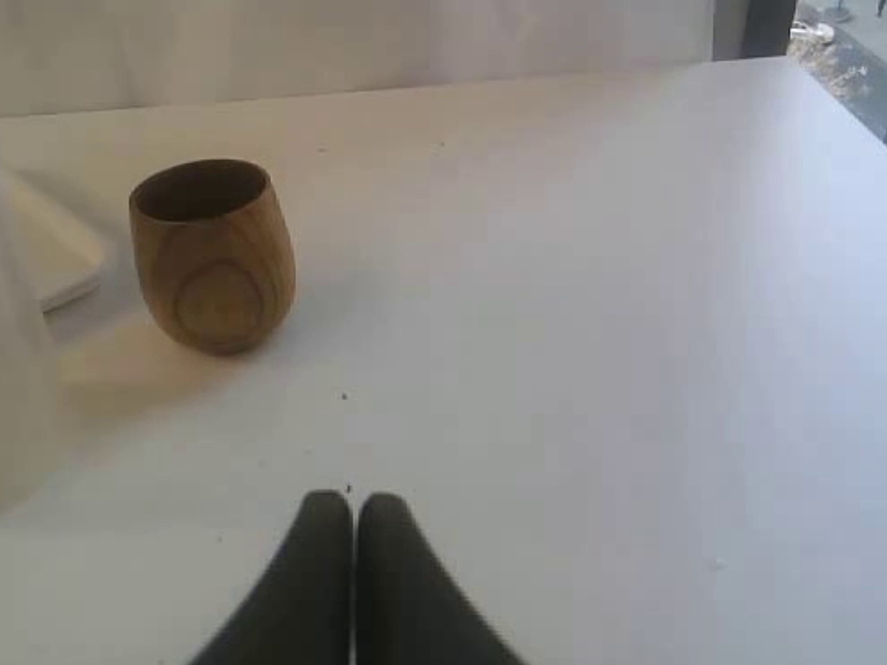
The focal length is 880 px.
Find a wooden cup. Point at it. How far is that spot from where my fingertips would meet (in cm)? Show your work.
Where the fingertips would meet: pixel (353, 591), depth ≈ 12.0 cm
Wooden cup: pixel (210, 233), depth ≈ 41.6 cm
Forward = object depth − fingertip depth = 41.6 − 12.0 = 29.6 cm
Right of the fingertips ≈ -6.3 cm
Down from the fingertips ≈ -8.5 cm
Straight-line distance = √(forward² + right² + down²) = √(29.6² + (-6.3)² + (-8.5)²) = 31.4 cm
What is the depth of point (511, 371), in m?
0.429
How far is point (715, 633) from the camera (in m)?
0.299
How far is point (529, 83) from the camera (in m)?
0.758
